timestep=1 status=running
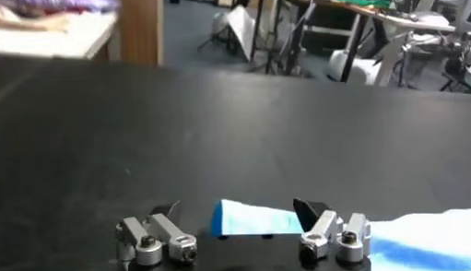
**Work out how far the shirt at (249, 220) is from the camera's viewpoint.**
0.245m

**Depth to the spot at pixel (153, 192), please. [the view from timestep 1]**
0.278m

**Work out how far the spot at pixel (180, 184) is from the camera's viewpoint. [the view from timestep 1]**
0.293m

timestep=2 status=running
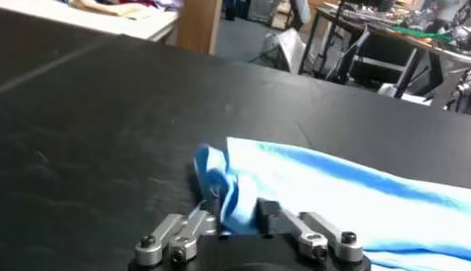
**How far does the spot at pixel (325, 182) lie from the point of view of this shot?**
0.282m

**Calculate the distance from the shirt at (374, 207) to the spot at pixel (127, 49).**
0.448m

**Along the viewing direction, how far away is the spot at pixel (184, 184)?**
0.252m

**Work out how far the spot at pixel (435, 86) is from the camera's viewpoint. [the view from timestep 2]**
2.641m

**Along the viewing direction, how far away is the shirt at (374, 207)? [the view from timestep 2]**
0.279m

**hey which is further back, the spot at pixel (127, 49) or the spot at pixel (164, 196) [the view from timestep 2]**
The spot at pixel (127, 49)

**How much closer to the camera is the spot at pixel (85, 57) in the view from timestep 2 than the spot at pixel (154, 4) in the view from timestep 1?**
0.432m

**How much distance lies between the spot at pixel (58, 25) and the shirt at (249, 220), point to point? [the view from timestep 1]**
0.623m

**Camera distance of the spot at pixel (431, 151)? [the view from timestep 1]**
0.426m

